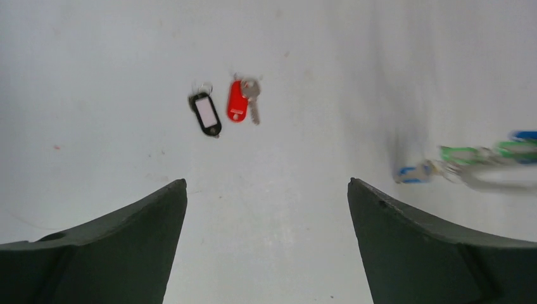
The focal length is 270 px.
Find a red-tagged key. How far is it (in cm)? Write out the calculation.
Pixel: (237, 104)
Opposite edges: (235, 121), (240, 80)
Apparent span = sqrt((240 - 235)^2 + (121 - 80)^2) = 41 px
True span ≈ 4.7 cm
Depth = focal length * true span / apparent span = 270 * 4.7 / 41 = 31.0 cm
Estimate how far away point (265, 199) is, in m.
0.319
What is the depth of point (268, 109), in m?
0.323
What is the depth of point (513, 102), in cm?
49.2
